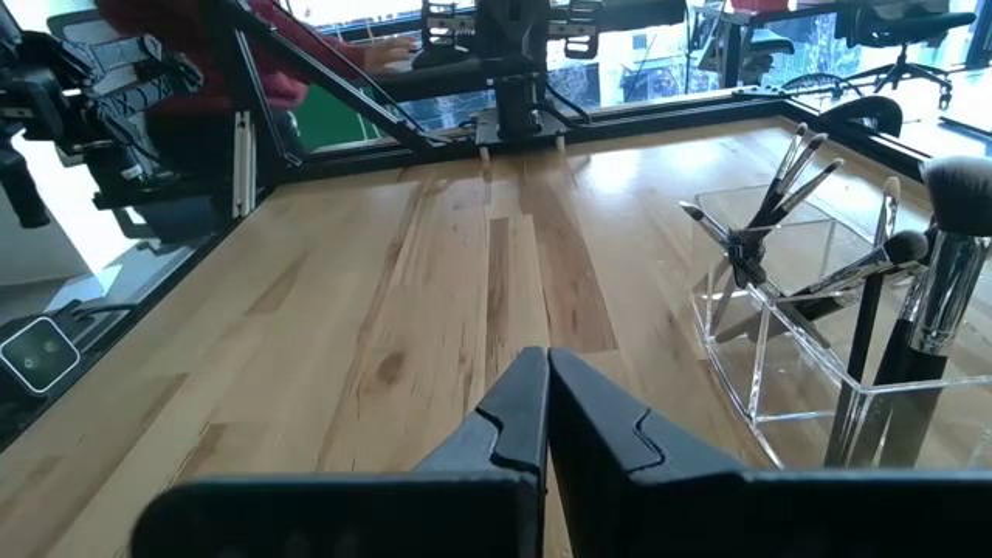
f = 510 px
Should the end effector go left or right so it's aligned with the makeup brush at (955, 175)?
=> Right.
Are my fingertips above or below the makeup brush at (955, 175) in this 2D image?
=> In the 2D image, the fingertips are below the makeup brush at (955, 175).
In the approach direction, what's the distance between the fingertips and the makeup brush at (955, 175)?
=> Roughly 8cm ahead of the tips.
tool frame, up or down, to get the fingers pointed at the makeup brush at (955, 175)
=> Move the gripper up.
